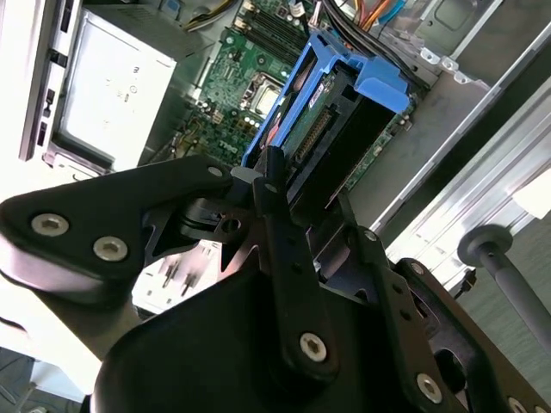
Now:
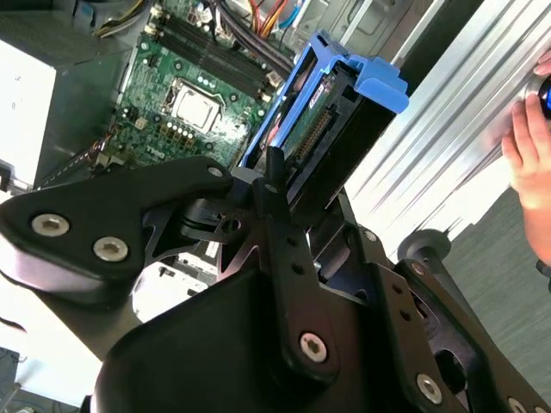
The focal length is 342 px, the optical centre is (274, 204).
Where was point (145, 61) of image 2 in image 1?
[230, 55]
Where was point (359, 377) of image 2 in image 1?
on the gripper
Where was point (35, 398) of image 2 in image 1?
[49, 398]
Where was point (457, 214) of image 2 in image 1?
[522, 209]
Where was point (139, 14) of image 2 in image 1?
[228, 8]
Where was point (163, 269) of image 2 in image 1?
hidden
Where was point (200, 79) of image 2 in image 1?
[283, 74]
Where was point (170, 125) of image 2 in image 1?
[247, 119]
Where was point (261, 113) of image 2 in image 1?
hidden
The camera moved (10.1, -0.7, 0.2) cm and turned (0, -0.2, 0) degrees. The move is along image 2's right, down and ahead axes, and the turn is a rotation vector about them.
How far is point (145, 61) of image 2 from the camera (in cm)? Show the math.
In image 1: (230, 55)
Lens distortion: small
With the camera's turn undone = (230, 55) rotated by (0, 0.2, 0) degrees = (231, 55)
Shift in x = 231 − 145 = 86 px
Pixels from centre = 231 − 274 = -43 px
Depth = (focal length × move right − pixels from centre × move ahead) ÷ shift = (342 × 10.1 − (-43) × 0.2) ÷ 86 = (3454.2 − (-8.6)) ÷ 86 = 3462.8 ÷ 86 = 40.3 cm
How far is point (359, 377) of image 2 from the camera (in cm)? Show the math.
In image 1: it moves with the camera, so can't triangulate
Estimated depth ≈ 7.2 cm
